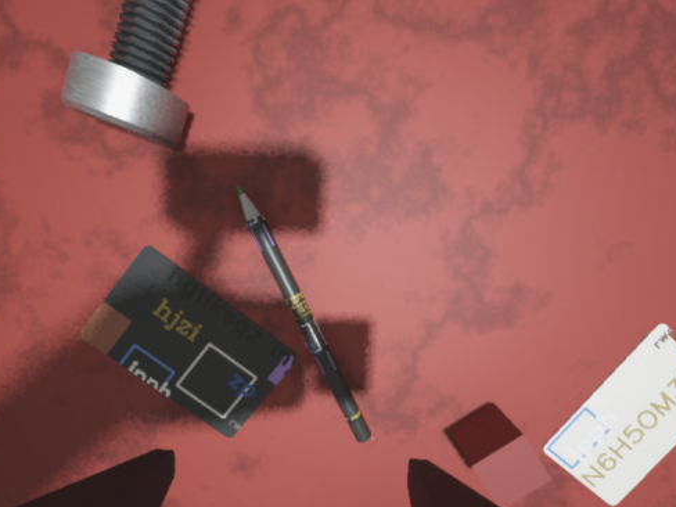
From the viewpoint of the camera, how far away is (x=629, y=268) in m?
0.164

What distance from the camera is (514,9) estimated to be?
0.151 metres

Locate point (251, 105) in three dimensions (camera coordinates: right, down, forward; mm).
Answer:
(-37, -62, 150)

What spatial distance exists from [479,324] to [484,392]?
0.035 m

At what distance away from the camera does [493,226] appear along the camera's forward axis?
15.9cm

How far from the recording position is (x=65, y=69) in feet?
0.476

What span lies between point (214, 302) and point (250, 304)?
0.016 metres

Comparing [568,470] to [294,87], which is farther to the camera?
[568,470]

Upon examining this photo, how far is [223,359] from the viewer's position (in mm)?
159

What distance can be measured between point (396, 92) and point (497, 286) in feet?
0.326

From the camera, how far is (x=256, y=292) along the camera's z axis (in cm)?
15.7

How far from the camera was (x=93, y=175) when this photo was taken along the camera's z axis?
15.0cm

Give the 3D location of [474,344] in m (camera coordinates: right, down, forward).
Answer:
(0.066, 0.045, 0.164)

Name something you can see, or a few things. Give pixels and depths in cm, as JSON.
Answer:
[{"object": "pen", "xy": [305, 319], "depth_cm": 15.1}, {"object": "card", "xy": [187, 342], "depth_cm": 15.7}, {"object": "cube", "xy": [500, 456], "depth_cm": 14.3}]

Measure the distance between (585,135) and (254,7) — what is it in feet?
0.505

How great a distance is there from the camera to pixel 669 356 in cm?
16.8
